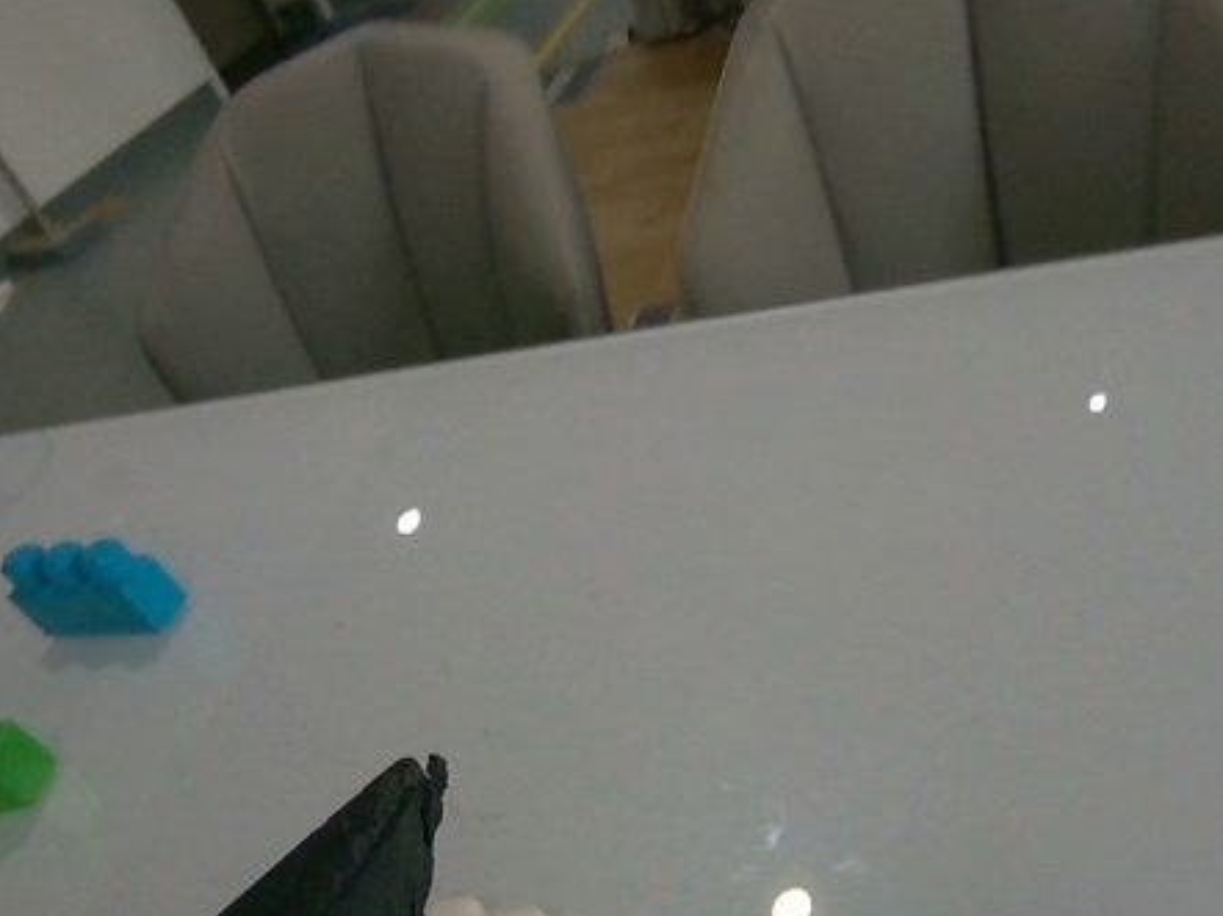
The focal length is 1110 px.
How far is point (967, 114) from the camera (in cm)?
85.6
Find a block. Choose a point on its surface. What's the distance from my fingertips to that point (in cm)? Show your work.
Where the fingertips would meet: at (837, 767), depth ≈ 10.0 cm
Block: at (70, 588), depth ≈ 66.5 cm
Ahead = object depth - fingertip depth = 66.5 - 10.0 = 56.5 cm
Right of the fingertips ≈ -42.2 cm
Down from the fingertips ≈ 1.9 cm
Straight-line distance = √(ahead² + right² + down²) = √(56.5² + (-42.2)² + 1.9²) = 70.5 cm
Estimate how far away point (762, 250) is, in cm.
83.6
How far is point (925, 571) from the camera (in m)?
0.551
